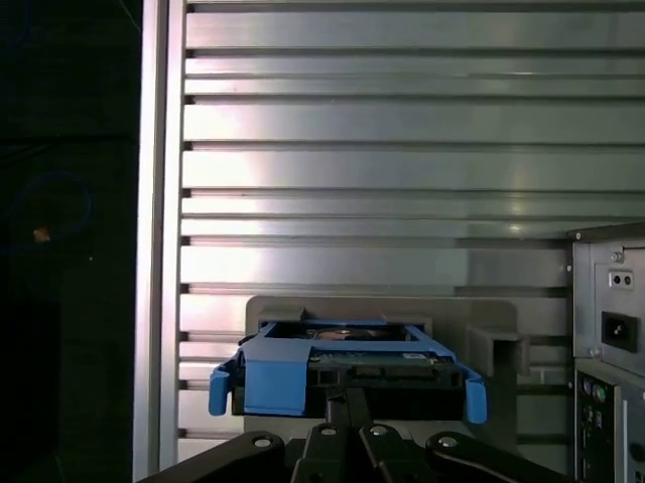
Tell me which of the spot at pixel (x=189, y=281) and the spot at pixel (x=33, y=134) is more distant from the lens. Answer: The farther one is the spot at pixel (x=33, y=134).
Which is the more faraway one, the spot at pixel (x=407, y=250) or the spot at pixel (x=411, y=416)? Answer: My answer is the spot at pixel (x=407, y=250).
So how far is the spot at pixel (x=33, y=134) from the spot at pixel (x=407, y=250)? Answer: About 129.5 cm, straight-line.
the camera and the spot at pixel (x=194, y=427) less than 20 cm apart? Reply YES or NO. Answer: NO.
